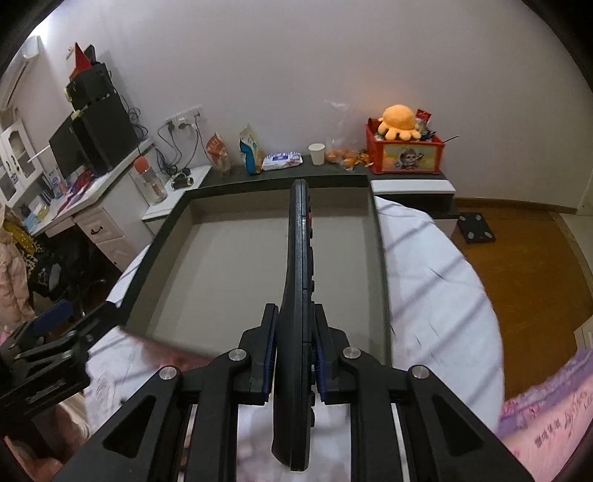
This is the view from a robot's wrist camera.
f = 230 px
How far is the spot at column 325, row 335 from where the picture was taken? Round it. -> I'd say 3 in.
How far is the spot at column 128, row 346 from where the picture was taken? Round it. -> I'd say 9 in.
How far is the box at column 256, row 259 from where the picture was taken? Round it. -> I'd say 11 in.
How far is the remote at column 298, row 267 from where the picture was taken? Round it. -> I'd say 4 in.
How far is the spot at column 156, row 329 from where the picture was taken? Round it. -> I'd say 10 in.
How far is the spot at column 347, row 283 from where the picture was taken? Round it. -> I'd say 9 in.
